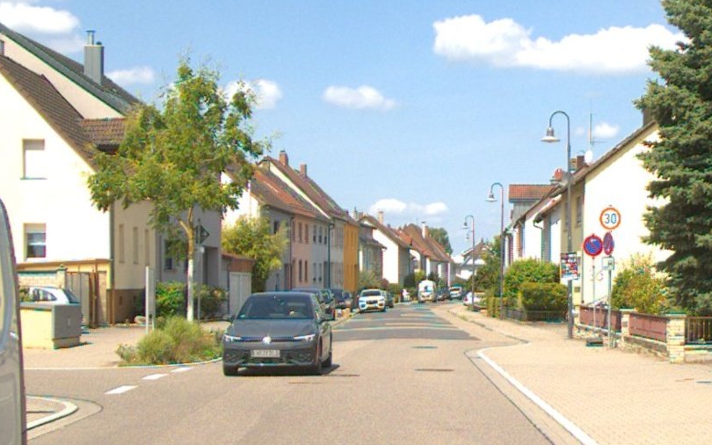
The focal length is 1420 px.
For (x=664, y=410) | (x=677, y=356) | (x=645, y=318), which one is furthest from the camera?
(x=645, y=318)

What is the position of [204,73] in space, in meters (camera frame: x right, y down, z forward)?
(-3.62, -3.43, 35.05)

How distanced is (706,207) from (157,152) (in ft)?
44.2

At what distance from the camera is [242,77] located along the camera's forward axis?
1401 inches

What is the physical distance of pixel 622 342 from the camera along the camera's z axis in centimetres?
3632

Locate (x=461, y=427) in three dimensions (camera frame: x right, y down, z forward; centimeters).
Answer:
(122, 225, 1628)

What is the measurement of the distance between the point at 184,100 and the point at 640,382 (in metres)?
15.9

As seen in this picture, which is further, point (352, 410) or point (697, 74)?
point (697, 74)

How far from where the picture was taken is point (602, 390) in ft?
71.7

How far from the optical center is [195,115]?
3508 centimetres

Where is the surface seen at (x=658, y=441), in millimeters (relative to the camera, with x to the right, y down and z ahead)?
(3087, 2131, 14200)

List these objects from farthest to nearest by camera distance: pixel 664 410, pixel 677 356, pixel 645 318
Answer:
1. pixel 645 318
2. pixel 677 356
3. pixel 664 410

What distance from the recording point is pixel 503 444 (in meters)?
14.5

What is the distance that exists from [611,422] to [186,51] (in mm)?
21459

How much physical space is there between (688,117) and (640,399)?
40.9ft

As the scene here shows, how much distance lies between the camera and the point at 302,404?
19.4m

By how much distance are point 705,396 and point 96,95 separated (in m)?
47.0

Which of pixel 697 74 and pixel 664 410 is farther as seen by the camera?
pixel 697 74

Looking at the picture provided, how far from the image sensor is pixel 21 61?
6369 centimetres

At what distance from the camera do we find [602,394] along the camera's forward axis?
20865mm

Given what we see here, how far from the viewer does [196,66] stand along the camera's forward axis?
115 feet

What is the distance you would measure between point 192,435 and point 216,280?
60.4m
